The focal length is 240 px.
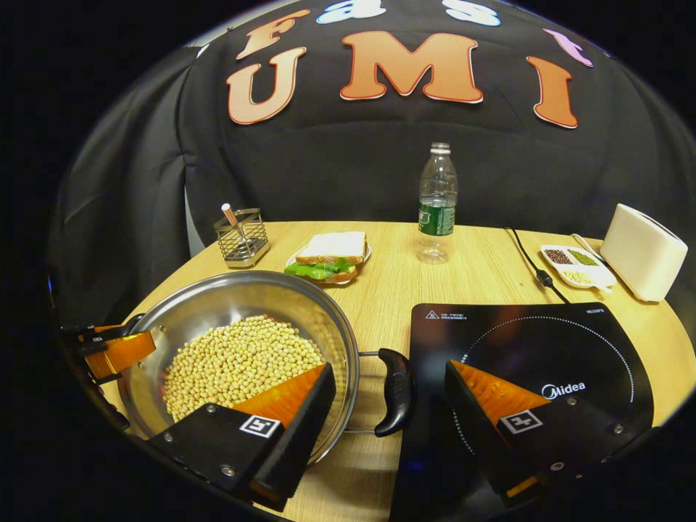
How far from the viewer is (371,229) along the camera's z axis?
0.57m

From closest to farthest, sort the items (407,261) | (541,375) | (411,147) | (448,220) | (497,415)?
(497,415) → (541,375) → (448,220) → (407,261) → (411,147)

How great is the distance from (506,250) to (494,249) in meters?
0.03

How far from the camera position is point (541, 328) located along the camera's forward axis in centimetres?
17.1

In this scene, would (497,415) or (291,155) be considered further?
(291,155)

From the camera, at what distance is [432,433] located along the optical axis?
0.11m

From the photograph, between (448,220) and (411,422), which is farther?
(448,220)

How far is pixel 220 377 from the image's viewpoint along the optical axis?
19.3cm

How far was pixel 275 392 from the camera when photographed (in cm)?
10.3

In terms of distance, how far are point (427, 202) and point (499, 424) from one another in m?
0.36

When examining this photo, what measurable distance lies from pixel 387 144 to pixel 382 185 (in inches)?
5.10

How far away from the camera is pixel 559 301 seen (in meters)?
0.25

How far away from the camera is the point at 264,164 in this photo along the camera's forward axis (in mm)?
616

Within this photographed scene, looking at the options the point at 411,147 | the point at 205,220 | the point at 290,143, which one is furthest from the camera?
the point at 205,220

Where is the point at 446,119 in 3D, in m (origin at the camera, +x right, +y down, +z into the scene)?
(0.225, -0.403, 0.434)

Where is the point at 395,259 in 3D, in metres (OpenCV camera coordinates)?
(0.091, -0.002, 0.438)

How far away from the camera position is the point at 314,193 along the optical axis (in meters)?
0.64

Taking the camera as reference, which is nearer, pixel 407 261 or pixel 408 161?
pixel 407 261

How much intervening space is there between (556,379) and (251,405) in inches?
9.14

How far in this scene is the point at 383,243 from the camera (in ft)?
1.65

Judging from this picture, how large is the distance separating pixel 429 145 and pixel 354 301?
1.525 feet

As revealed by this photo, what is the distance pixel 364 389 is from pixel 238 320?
184 millimetres

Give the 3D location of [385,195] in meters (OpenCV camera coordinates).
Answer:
(0.096, -0.202, 0.599)
